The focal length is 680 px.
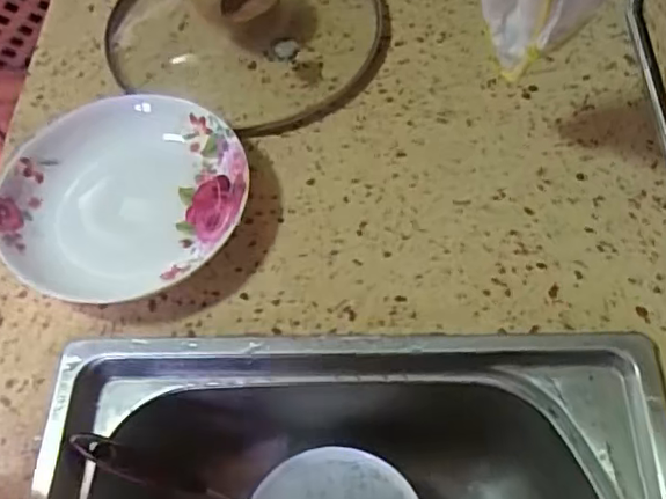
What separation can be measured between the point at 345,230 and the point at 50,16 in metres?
0.39

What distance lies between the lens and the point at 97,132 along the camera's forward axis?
60.6cm

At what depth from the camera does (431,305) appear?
1.683 ft

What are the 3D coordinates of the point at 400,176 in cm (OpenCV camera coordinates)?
(5.7, -6.1, 57.5)

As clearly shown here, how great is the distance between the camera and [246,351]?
50.1cm

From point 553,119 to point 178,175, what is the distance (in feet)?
1.08

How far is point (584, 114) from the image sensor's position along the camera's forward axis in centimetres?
59.8

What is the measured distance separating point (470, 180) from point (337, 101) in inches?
5.61

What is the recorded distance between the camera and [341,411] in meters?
0.57

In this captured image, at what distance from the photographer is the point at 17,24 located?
42.96 inches

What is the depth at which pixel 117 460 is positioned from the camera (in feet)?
1.57

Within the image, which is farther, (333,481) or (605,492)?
(333,481)

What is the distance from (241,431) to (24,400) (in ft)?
0.60

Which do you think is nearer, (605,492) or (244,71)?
(605,492)

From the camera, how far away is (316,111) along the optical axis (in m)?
0.61

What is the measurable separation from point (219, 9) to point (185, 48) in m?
0.09

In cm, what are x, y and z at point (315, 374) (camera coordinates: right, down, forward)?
(-1.3, 9.3, 50.5)

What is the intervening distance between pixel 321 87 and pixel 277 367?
26.8cm

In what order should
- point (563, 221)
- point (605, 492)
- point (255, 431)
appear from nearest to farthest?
1. point (605, 492)
2. point (563, 221)
3. point (255, 431)

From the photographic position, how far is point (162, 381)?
51.4 cm

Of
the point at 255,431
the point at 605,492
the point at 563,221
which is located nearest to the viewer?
the point at 605,492

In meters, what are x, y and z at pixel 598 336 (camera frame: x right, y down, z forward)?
(0.194, 0.064, 0.489)

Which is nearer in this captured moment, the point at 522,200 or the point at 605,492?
the point at 605,492
